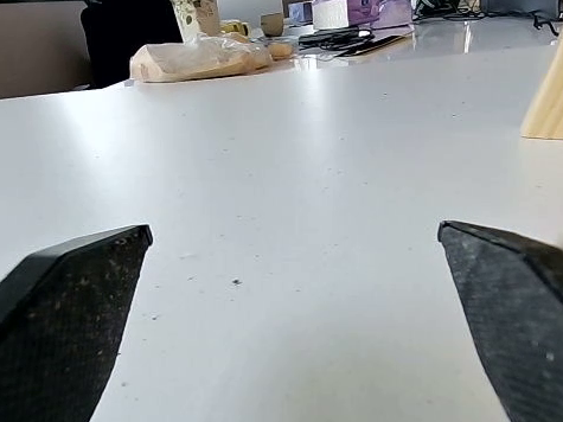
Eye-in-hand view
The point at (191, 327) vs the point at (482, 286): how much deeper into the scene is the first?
4.3 centimetres

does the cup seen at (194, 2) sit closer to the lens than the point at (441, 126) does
no

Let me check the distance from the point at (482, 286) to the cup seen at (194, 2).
67.5 centimetres

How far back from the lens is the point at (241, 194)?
20.1 centimetres

